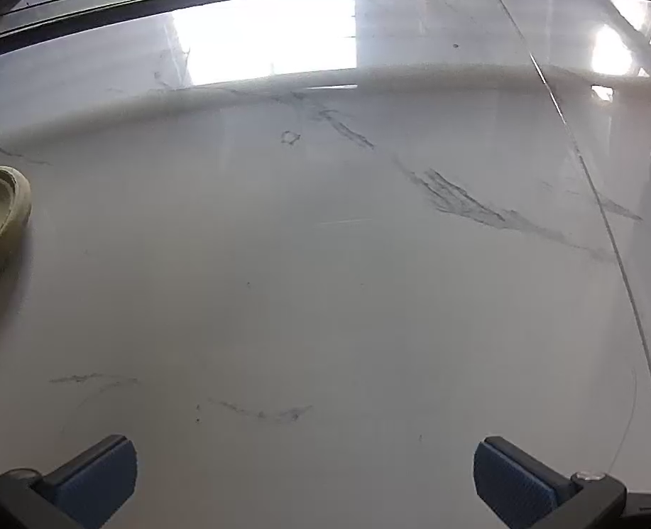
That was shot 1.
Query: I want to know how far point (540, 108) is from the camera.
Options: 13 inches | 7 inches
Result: 13 inches
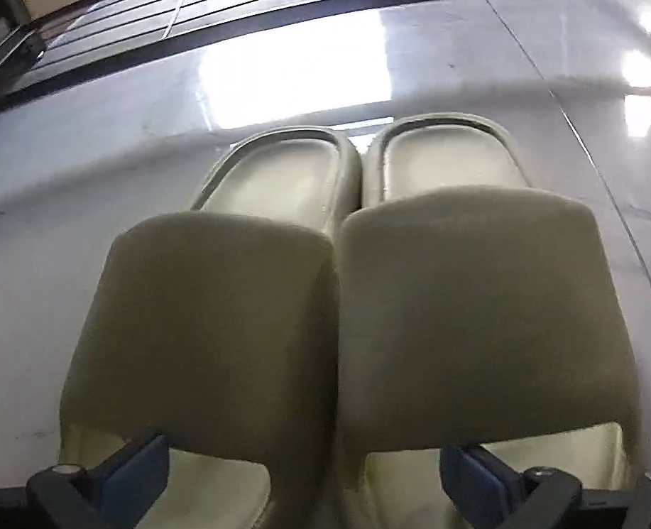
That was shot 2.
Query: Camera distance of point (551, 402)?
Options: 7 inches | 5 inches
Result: 5 inches
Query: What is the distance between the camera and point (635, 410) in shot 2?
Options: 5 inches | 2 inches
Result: 5 inches
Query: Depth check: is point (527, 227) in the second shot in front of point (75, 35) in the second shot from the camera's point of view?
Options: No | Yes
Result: Yes
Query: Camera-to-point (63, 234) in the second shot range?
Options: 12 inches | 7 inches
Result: 12 inches
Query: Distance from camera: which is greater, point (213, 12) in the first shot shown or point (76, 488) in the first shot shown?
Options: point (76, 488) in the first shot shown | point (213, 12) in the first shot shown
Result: point (213, 12) in the first shot shown
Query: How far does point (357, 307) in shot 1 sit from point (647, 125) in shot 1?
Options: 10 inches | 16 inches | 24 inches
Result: 10 inches
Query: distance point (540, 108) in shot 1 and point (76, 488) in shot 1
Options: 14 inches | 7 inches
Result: 14 inches
